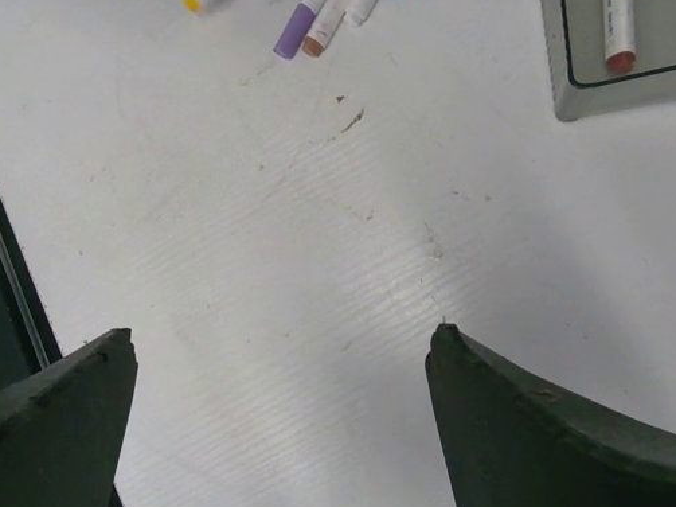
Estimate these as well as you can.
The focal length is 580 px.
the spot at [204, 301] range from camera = 0.342 meters
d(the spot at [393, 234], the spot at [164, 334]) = 0.149 meters
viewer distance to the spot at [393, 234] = 0.324 meters
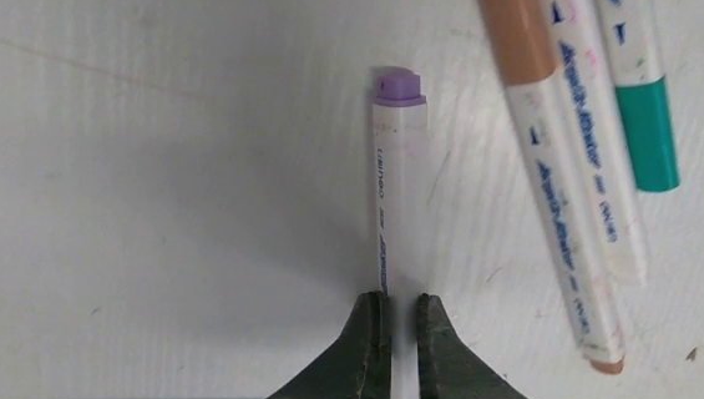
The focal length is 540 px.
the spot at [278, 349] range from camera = 0.155 meters
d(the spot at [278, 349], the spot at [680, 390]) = 0.135 meters
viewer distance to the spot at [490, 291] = 0.153 meters
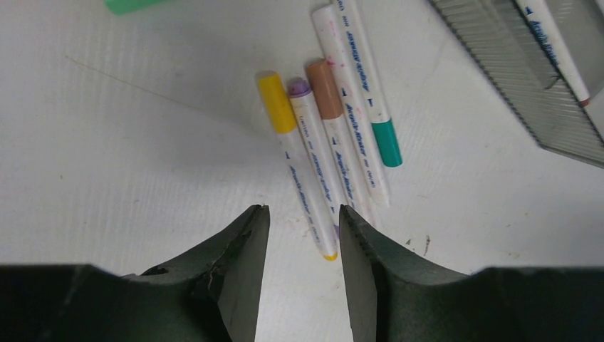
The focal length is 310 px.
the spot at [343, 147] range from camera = 0.183 meters
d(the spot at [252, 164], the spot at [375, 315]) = 0.127 meters
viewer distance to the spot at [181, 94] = 0.161 meters
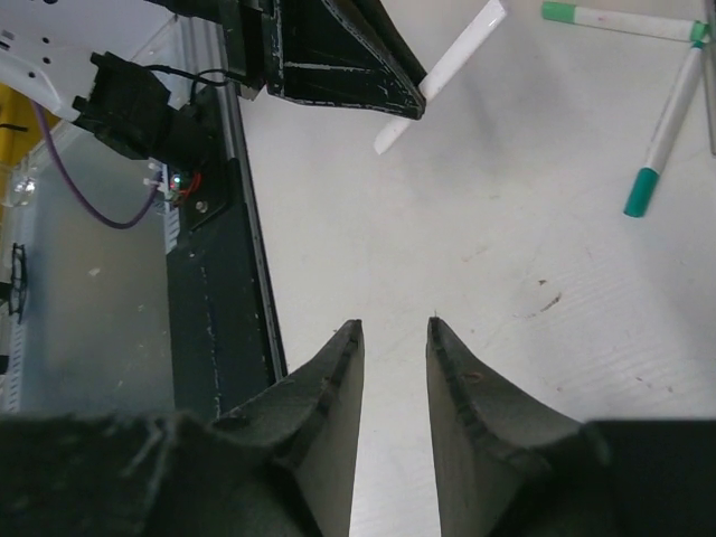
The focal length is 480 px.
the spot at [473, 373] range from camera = 0.097 meters
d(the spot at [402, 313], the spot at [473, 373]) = 0.287 meters
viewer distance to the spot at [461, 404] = 0.081 meters
